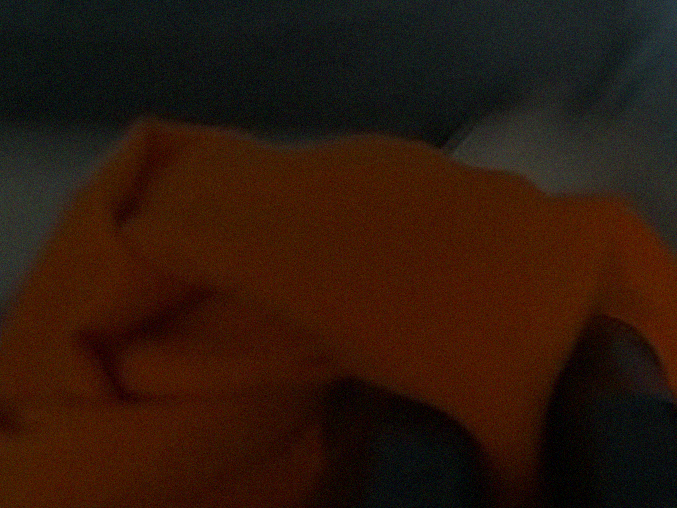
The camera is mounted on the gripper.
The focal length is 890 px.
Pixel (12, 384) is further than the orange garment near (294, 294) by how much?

Taking the orange garment near (294, 294) as the reference, pixel (12, 384) is farther away by 2.5cm.

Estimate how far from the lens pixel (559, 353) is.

From where the picture was taken, pixel (559, 353) is about 7.0cm away.

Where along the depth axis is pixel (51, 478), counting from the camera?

Pixel (51, 478) has a depth from the camera of 9.7cm.

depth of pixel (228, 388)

From where the picture was taken, pixel (228, 388) is about 9.4cm away.

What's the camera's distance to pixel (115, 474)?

As far as I can tell, pixel (115, 474) is 9.6cm from the camera.

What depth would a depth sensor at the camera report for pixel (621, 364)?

Pixel (621, 364) appears at a camera distance of 6.9cm.

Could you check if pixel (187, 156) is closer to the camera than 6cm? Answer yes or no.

no

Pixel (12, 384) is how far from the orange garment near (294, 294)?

Measured in 3D, the distance from the orange garment near (294, 294) to pixel (12, 384) is 4.4cm.

